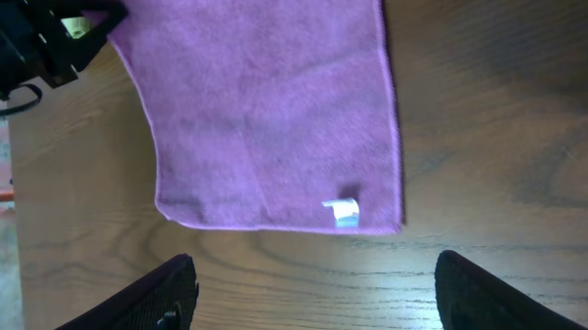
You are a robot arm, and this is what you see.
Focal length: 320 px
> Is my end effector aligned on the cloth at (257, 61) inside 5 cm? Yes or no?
no
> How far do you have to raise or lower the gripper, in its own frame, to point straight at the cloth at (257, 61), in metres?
up: 0.032 m
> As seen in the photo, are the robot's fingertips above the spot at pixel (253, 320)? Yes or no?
yes
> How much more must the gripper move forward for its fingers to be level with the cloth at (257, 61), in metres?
0.254 m
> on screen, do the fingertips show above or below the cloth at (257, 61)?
below
